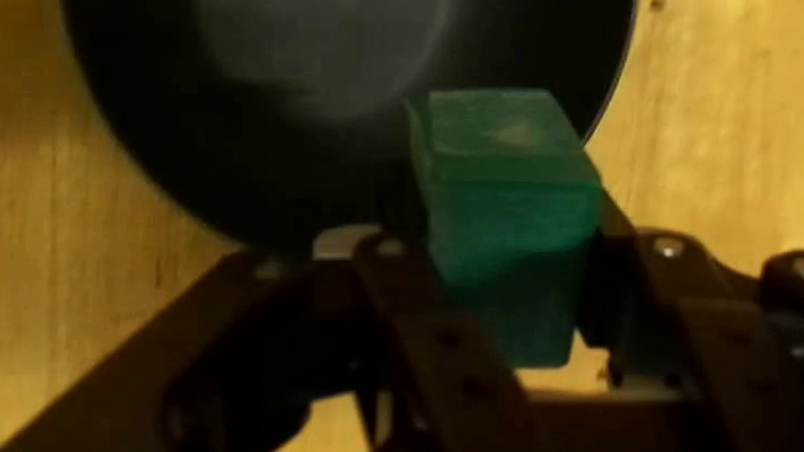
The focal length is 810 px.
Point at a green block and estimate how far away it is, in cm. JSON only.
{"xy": [511, 239], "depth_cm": 14.2}
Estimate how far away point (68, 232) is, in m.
0.28
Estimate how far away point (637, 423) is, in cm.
9.4
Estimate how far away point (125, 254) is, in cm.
28.9
